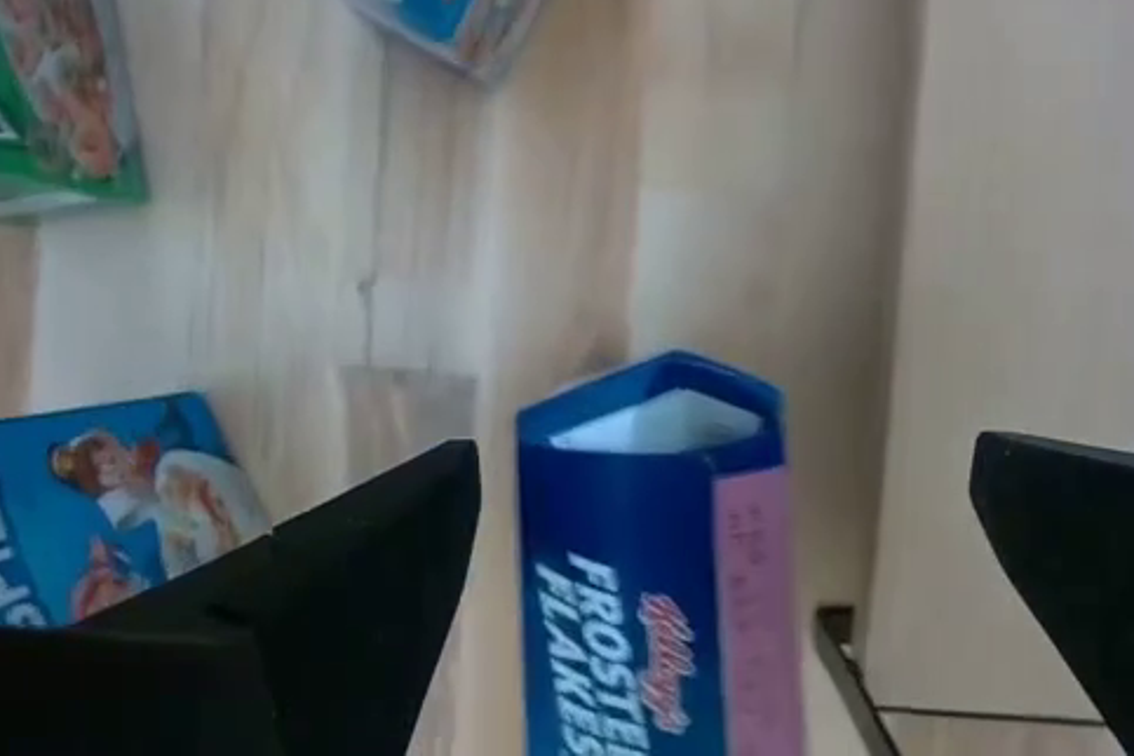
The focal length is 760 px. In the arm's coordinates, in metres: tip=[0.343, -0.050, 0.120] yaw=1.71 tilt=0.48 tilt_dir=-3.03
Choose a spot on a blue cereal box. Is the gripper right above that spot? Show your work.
Blue cereal box: at (660, 642)
Going straight down, the gripper lands at: (725, 472)
Error right in the picture ≈ -0.010 m
Error up in the picture ≈ -0.022 m
Picture right, in the arm's axes = (cos(yaw), sin(yaw)) = (cos(1.71), sin(1.71)) = (-0.139, 0.990)
Picture up, in the arm's axes = (-sin(yaw), cos(yaw)) = (-0.990, -0.139)
Move = error right × picture right + error up × picture up = -0.010 × (-0.139, 0.990) + (-0.022) × (-0.990, -0.139) = (0.023, -0.007) m
New position = tip + move = (0.343, -0.050) + (0.023, -0.007) = (0.366, -0.057) m
Length of the move = √(0.023² + (-0.007)²) = 0.024 m
Lined up (within 0.02 m)? 0.024 ≥ 0.02, so no
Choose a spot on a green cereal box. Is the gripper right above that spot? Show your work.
Green cereal box: at (19, 146)
Going straight down, the gripper lands at: (725, 472)
Error right in the picture ≈ -0.162 m
Error up in the picture ≈ 0.074 m
Picture right, in the arm's axes = (cos(yaw), sin(yaw)) = (cos(1.71), sin(1.71)) = (-0.139, 0.990)
Picture up, in the arm's axes = (-sin(yaw), cos(yaw)) = (-0.990, -0.139)
Move = error right × picture right + error up × picture up = -0.162 × (-0.139, 0.990) + 0.074 × (-0.990, -0.139) = (-0.051, -0.171) m
New position = tip + move = (0.343, -0.050) + (-0.051, -0.171) = (0.292, -0.221) m
Length of the move = √((-0.051)² + (-0.171)²) = 0.178 m
Lined up (within 0.02 m)? 0.178 ≥ 0.02, so no
